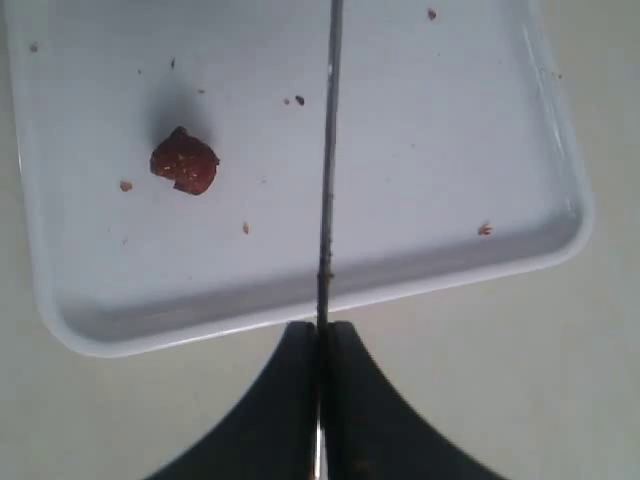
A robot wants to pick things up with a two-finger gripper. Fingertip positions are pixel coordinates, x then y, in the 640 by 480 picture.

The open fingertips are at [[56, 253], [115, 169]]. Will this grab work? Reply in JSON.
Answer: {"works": false, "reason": "misses"}

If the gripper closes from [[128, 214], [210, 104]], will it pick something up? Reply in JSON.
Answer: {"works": true}

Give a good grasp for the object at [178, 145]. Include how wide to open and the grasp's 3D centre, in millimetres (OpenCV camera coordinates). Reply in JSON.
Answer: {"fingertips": [[144, 139], [234, 199]], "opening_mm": 48, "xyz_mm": [-58, -23, 222]}

